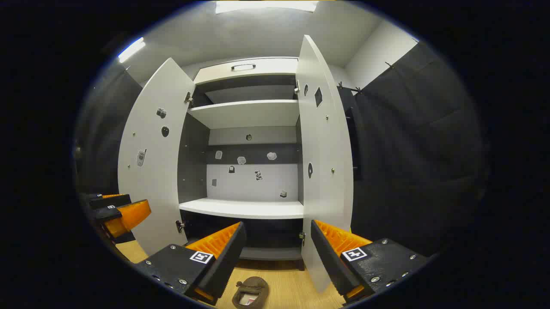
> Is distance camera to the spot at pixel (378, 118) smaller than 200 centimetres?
Yes.
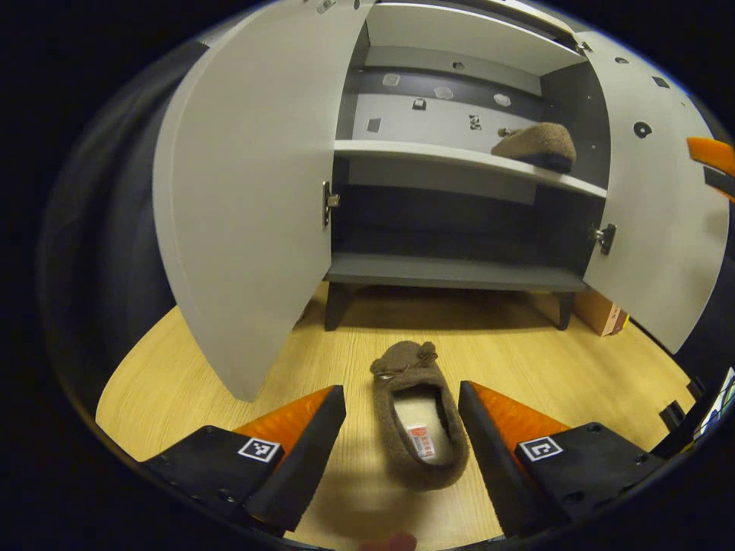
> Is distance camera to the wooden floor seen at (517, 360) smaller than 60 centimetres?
Yes.
